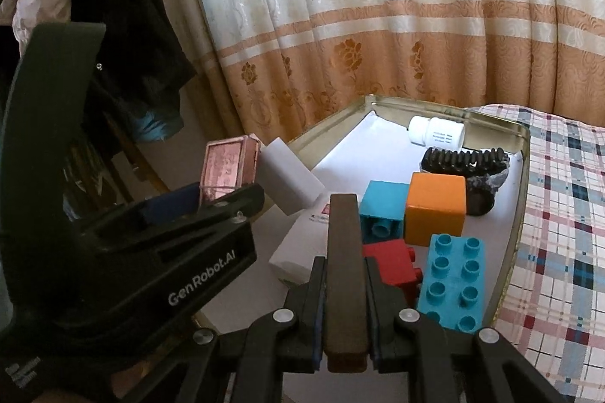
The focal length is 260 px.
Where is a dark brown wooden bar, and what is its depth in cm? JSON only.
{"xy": [344, 244], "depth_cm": 11.6}
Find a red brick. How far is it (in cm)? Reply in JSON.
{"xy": [395, 261], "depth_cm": 13.7}
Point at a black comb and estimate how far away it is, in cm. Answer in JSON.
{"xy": [468, 160], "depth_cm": 18.2}
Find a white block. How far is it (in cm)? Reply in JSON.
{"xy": [288, 175], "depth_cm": 18.2}
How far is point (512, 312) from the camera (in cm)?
13.4
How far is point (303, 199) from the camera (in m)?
0.19
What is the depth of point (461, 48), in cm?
39.3
